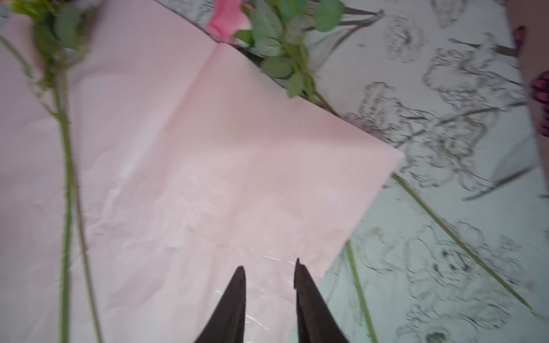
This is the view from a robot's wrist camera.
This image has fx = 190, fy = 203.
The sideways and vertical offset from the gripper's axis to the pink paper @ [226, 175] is 52 mm left and 31 mm down.
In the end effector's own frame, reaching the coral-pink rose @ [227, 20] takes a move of 45 mm left, 129 mm up and 211 mm forward.
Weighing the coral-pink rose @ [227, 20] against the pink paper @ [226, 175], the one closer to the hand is the pink paper.
